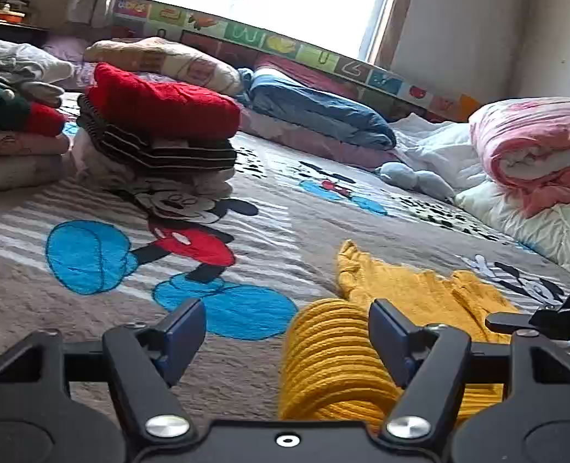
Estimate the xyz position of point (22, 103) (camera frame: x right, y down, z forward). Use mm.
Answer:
(-272, -128, 344)

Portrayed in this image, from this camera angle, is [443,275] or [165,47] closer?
[443,275]

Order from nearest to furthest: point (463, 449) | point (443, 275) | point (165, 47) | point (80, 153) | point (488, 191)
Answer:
point (463, 449) → point (80, 153) → point (443, 275) → point (488, 191) → point (165, 47)

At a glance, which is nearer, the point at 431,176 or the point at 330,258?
the point at 330,258

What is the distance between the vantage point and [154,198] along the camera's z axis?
0.48 metres

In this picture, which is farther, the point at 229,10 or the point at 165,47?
the point at 229,10

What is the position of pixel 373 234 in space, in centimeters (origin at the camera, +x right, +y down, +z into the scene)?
(13.6, 0.5, 62.0)

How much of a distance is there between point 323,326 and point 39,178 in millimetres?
363

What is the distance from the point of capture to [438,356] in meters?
0.08

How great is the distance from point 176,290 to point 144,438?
0.822 ft

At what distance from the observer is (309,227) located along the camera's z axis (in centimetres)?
55.1

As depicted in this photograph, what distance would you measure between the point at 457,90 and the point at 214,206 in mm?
1799

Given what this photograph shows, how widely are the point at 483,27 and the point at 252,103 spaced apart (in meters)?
1.38

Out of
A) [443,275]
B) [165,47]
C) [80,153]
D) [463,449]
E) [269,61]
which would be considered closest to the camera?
[463,449]

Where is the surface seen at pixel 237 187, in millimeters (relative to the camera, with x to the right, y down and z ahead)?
(-74, -69, 629)

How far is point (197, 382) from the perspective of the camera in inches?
8.59

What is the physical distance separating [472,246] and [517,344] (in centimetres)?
73.5

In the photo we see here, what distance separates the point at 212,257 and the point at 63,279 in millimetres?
148

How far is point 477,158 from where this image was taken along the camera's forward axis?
1365 millimetres

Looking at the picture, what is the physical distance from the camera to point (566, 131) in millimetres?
923

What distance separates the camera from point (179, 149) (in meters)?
0.50

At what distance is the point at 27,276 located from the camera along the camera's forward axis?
0.804ft

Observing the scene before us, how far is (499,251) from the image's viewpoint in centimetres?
78.8
